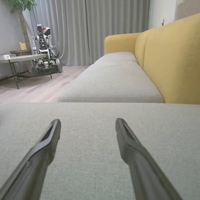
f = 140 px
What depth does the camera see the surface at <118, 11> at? about 11 ft
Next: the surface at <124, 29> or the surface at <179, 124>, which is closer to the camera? the surface at <179, 124>
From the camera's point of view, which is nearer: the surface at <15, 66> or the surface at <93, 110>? the surface at <93, 110>
